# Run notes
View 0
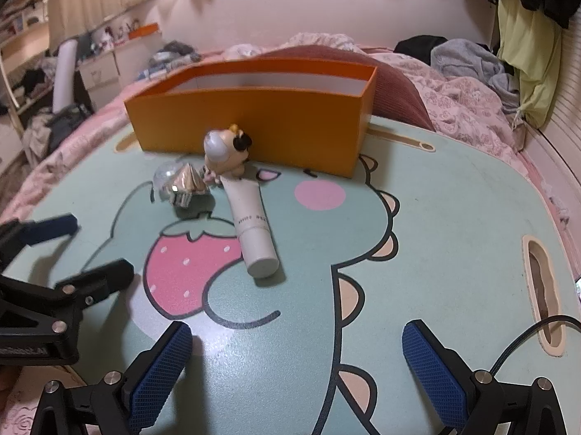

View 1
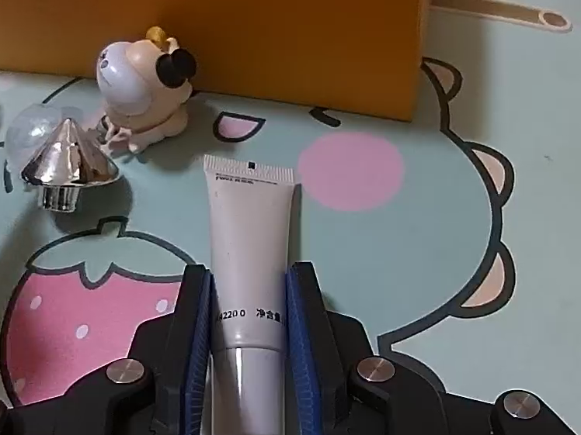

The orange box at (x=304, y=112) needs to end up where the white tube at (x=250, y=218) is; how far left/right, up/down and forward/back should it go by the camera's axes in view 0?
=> Left: 1.2 inches; down: 3.0 inches; back: 0.7 inches
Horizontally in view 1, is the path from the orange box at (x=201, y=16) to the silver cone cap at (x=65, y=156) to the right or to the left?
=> Left
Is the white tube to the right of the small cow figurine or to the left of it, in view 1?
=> Right
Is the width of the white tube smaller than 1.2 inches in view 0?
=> Yep
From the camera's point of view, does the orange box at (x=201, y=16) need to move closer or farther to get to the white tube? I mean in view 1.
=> Closer
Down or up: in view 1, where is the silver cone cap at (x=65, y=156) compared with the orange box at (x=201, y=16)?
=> Down
